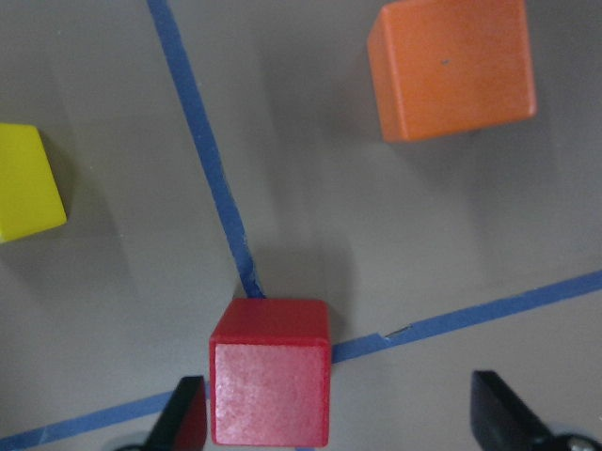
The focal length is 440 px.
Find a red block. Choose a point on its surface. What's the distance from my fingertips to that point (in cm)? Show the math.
Where the fingertips would meet: at (335, 382), depth ≈ 16.0 cm
Red block: at (270, 343), depth ≈ 17.6 cm
Ahead = object depth - fingertip depth = 17.6 - 16.0 = 1.6 cm
Right of the fingertips ≈ -2.5 cm
Down from the fingertips ≈ -1.0 cm
Straight-line distance = sqrt(ahead^2 + right^2 + down^2) = sqrt(1.6^2 + (-2.5)^2 + (-1.0)^2) = 3.1 cm
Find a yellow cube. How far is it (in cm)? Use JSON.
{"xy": [32, 209], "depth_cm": 19.2}
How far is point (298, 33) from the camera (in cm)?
20.0
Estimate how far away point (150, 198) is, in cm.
21.5
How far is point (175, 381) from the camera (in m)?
0.23
